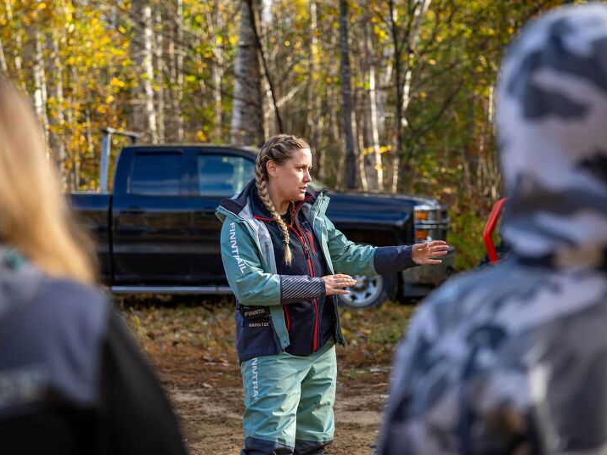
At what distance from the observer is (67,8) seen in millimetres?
23904

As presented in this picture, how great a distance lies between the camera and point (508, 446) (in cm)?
161

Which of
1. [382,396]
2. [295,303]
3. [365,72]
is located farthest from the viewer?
[365,72]

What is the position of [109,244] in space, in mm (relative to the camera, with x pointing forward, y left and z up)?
(12038, 2268, -203)

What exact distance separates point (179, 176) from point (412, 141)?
5290 mm

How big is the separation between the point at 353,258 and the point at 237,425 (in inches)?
105

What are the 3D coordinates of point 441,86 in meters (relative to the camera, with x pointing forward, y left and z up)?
(22.88, -3.07, 3.13)

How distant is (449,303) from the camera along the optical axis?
1775 mm

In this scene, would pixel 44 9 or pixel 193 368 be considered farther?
pixel 44 9

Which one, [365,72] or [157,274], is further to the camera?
[365,72]

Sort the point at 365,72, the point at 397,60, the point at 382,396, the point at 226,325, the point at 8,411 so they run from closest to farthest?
the point at 8,411 → the point at 382,396 → the point at 226,325 → the point at 397,60 → the point at 365,72

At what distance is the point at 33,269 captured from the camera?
166 cm

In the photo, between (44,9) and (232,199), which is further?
(44,9)

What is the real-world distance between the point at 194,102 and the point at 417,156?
945cm

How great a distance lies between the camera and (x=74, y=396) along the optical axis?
1.59 metres

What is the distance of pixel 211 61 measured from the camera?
1447 cm

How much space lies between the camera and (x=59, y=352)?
1.59 metres

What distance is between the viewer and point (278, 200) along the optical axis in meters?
4.82

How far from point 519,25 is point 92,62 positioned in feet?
47.1

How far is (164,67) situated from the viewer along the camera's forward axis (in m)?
27.9

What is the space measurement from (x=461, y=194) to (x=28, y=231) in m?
18.5

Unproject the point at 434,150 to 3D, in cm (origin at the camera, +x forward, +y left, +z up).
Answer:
(2263, -287, 168)

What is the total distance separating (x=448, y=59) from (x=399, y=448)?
21.2m
